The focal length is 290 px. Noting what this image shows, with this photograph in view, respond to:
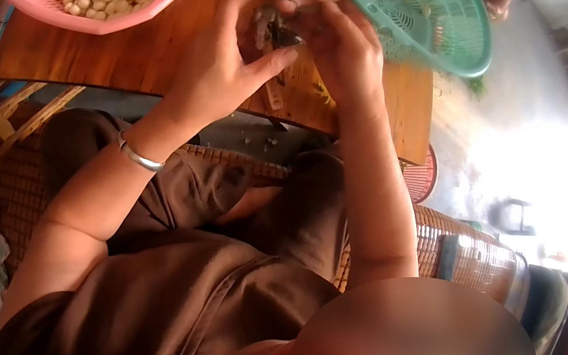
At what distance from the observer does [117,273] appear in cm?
23.1

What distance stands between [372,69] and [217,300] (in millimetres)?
276

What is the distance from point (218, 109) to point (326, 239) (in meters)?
0.318

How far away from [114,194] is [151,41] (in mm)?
191

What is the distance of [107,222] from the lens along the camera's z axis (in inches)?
11.18

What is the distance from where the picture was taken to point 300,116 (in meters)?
0.346

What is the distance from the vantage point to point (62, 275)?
19.6cm

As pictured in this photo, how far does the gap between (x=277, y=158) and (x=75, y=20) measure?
2.672 ft

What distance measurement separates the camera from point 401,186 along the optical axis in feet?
1.103

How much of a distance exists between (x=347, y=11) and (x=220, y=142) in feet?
2.464

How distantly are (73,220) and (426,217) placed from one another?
2.529ft

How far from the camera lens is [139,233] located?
42.3 centimetres

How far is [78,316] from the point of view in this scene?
16.4cm

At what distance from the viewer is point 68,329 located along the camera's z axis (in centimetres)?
14.8

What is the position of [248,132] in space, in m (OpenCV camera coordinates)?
(-0.122, -0.156, 0.993)

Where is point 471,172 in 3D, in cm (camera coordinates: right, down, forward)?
(101.2, -4.3, 130.0)

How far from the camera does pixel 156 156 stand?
0.863 ft

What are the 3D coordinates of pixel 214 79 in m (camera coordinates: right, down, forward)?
(-0.060, -0.089, 0.244)
